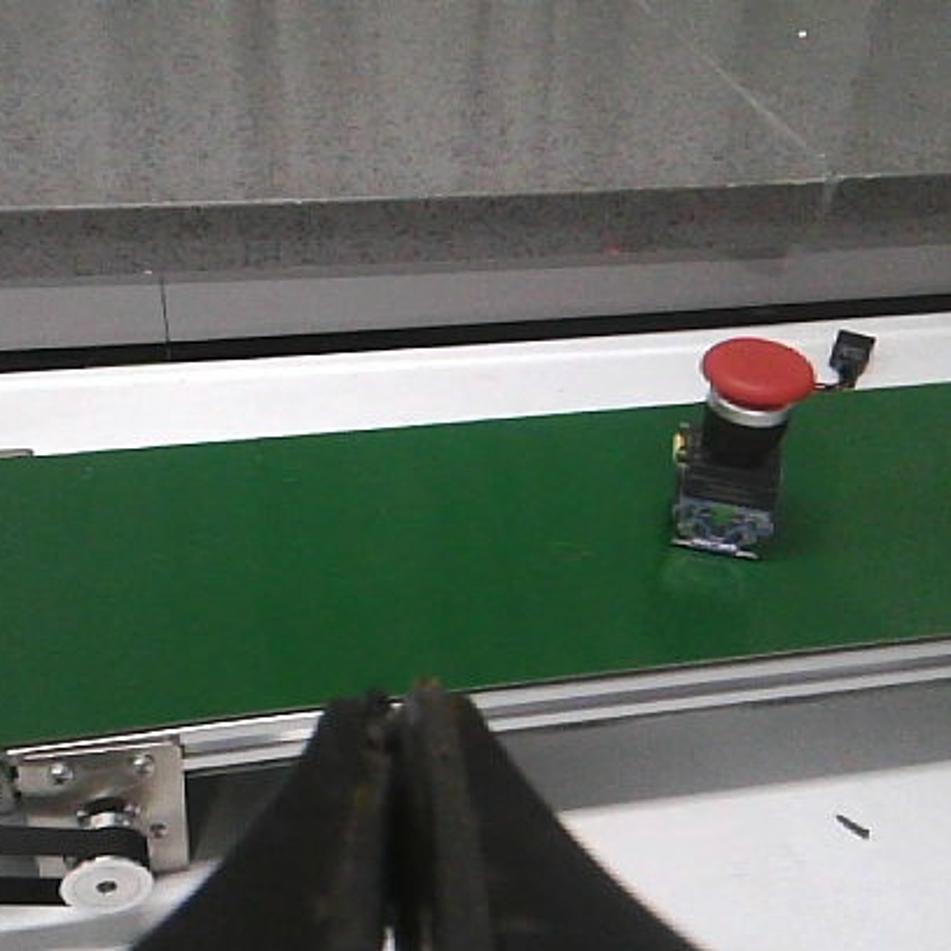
What's the distance from the claw tips to the red button at 746,445? Reply in plain English. The distance from the fingertips to the red button at 746,445 is 33.4 cm.
